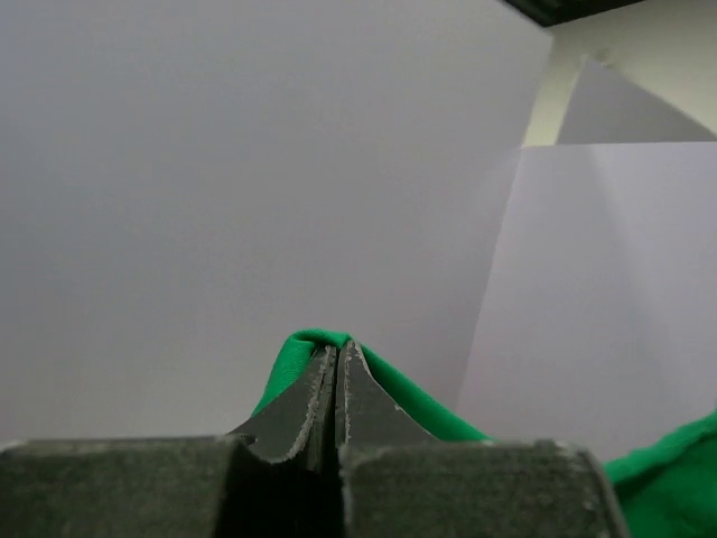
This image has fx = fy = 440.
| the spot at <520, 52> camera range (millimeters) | 1031 |
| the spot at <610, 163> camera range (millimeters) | 918 |
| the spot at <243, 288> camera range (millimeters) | 833 |
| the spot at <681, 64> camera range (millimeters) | 2857 |
